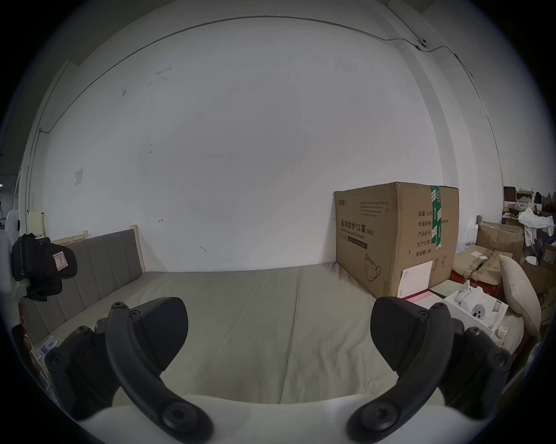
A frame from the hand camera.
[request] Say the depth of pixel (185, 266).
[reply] 106.8 cm.
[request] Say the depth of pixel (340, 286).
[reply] 74.7 cm.
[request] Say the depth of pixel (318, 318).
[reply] 53.1 cm.
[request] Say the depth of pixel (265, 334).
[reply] 46.4 cm.
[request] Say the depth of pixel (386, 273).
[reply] 55.5 cm.
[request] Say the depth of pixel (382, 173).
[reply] 107.5 cm.
